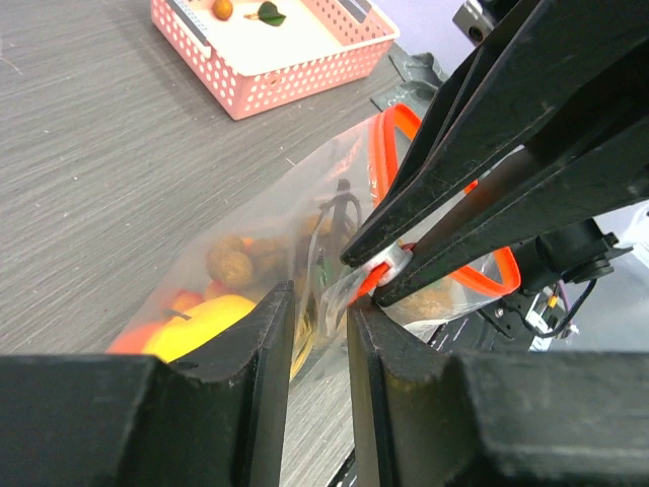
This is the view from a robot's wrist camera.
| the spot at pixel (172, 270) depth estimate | 0.377 m. |
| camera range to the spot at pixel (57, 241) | 0.355 m. |
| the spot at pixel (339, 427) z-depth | 0.370 m. |
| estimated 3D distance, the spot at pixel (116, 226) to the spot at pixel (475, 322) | 0.416 m. |
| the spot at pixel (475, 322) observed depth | 0.486 m. |
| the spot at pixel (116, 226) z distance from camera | 0.381 m. |
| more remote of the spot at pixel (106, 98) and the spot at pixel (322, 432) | The spot at pixel (106, 98). |
